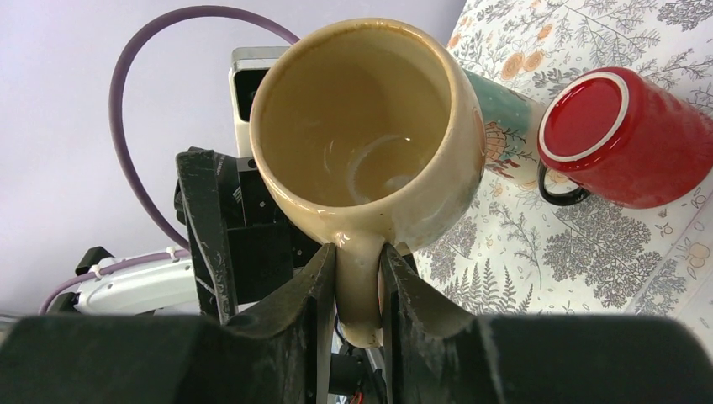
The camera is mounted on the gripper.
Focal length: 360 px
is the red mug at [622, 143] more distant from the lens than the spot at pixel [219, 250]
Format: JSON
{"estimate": true}
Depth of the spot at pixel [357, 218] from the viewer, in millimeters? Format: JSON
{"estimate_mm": 128}
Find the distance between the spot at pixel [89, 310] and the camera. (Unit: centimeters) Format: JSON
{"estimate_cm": 38.7}
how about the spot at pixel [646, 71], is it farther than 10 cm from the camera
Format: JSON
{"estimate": true}
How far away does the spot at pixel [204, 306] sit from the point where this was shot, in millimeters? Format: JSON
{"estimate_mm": 222}
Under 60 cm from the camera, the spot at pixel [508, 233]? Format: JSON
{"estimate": true}
